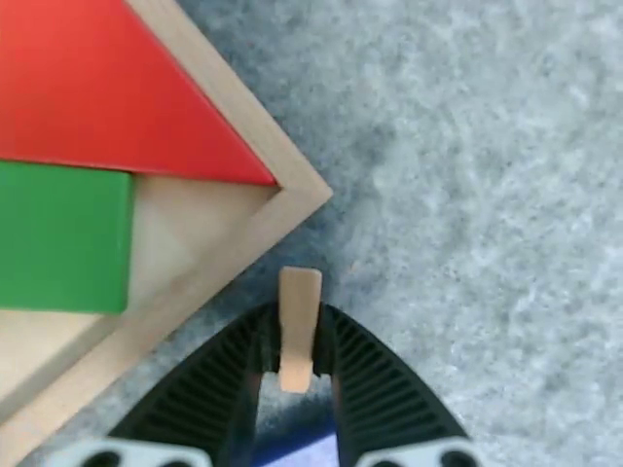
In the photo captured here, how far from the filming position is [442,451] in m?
0.074

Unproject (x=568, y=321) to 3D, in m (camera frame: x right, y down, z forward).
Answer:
(0.077, 0.028, 0.139)

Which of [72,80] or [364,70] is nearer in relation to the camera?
[72,80]

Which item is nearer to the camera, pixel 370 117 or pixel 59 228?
pixel 59 228

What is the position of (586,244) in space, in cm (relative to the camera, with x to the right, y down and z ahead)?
(8.4, 0.3, 14.0)

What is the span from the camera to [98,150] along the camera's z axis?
0.348ft

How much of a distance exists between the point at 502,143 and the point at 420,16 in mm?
45

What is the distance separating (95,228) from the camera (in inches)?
4.18

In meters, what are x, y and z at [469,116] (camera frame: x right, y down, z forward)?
(0.044, -0.035, 0.133)

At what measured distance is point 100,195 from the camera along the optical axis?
0.106 meters

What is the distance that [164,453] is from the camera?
0.072 metres

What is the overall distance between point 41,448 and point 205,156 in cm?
8.8

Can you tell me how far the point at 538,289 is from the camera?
13.7cm

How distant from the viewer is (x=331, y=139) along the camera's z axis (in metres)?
0.126

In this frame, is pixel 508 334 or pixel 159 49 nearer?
pixel 159 49

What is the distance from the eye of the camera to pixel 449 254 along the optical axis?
13.2 centimetres

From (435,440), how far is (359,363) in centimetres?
2.5

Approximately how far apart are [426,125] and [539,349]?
7.8 cm

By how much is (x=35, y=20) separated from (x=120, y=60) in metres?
0.021

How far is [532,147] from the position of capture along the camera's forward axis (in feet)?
0.447
